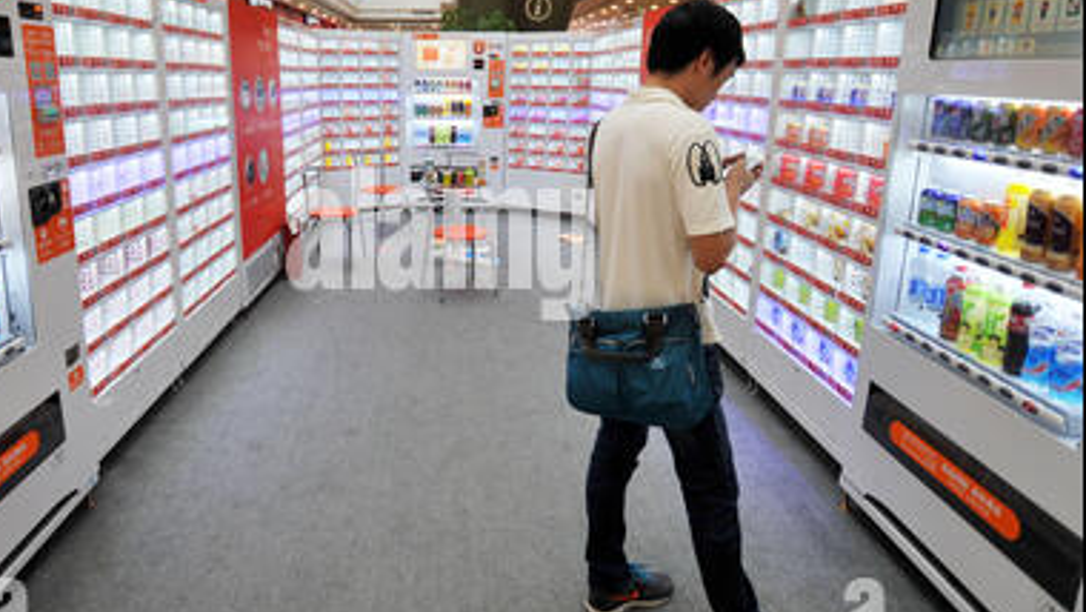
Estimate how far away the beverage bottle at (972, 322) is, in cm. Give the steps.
Edges: (978, 280), (968, 354)
True span ~ 26.5 cm
Apparent span = sqrt((978 - 968)**2 + (354 - 280)**2) = 75 px
Focal length ~ 730 px
Distance from the camera = focal length * true span / apparent span = 730 * 26.5 / 75 = 257.9 cm
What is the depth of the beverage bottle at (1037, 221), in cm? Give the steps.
Edges: (1042, 189), (1030, 261)
True span ~ 20.7 cm
Apparent span = sqrt((1042 - 1030)**2 + (261 - 189)**2) = 73 px
Distance from the camera = focal length * true span / apparent span = 730 * 20.7 / 73 = 207.0 cm
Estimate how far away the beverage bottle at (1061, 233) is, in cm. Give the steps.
Edges: (1067, 194), (1061, 271)
True span ~ 20.2 cm
Apparent span = sqrt((1067 - 1061)**2 + (271 - 194)**2) = 77 px
Distance from the camera = focal length * true span / apparent span = 730 * 20.2 / 77 = 191.5 cm
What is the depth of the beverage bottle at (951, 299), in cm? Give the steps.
Edges: (959, 266), (947, 341)
True span ~ 28.5 cm
Apparent span = sqrt((959 - 947)**2 + (341 - 266)**2) = 76 px
Distance from the camera = focal length * true span / apparent span = 730 * 28.5 / 76 = 273.8 cm
